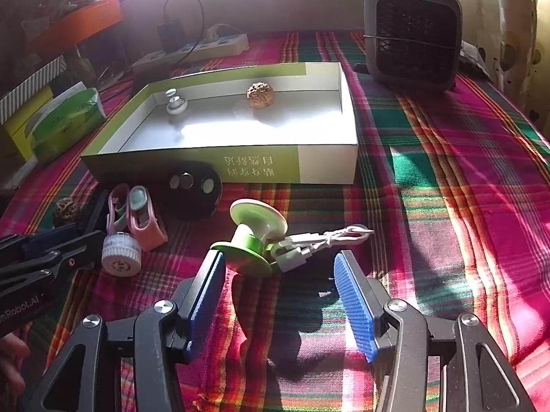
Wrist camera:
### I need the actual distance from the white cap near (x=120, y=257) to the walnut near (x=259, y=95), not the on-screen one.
approx. 18.7 centimetres

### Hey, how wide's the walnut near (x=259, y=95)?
approx. 2.8 centimetres

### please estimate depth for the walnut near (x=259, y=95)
approx. 23.7 centimetres

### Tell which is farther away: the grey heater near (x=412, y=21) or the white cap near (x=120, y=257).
the grey heater

